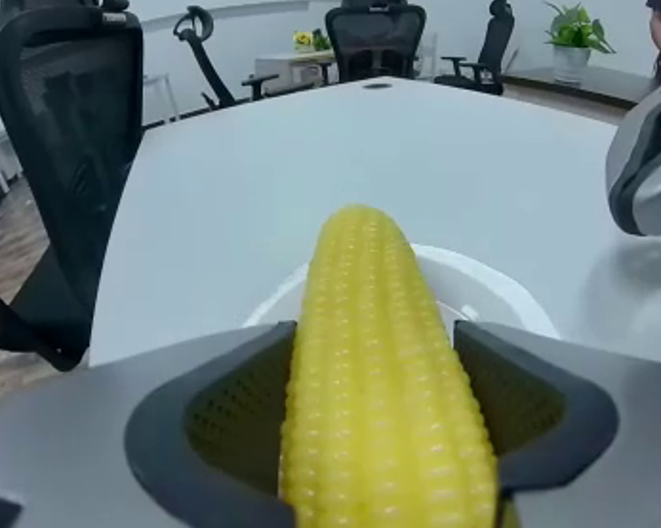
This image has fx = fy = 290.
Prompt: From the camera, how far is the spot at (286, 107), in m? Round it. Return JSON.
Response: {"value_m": 0.50}

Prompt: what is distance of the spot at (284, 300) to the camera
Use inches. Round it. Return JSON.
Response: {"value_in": 7}

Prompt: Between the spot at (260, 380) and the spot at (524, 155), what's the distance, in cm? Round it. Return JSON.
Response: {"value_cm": 32}

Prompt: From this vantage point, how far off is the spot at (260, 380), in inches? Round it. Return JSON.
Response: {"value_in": 4}

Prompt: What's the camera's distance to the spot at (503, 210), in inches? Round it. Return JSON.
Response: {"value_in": 8}

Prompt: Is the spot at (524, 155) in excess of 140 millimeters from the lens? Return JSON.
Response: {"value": true}

